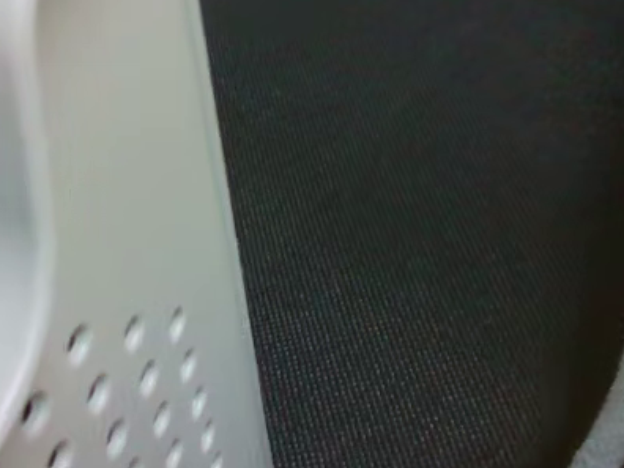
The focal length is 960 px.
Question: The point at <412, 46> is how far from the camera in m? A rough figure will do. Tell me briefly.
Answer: Roughly 0.36 metres from the viewpoint.

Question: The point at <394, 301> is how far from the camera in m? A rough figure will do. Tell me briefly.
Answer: Roughly 0.28 metres from the viewpoint.

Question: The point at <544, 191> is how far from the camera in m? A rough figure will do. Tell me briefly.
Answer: Roughly 0.30 metres from the viewpoint.

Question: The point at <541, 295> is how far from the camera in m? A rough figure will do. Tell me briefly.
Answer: Roughly 0.27 metres from the viewpoint.

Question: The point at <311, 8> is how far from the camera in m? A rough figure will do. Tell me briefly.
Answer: Roughly 0.39 metres from the viewpoint.

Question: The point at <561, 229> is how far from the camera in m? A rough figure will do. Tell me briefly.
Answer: Roughly 0.29 metres from the viewpoint.

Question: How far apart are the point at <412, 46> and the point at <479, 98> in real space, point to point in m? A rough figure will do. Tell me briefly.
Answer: I'd say 0.04 metres.

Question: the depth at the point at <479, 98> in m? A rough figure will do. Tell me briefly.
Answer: The point at <479, 98> sits about 0.34 metres away.

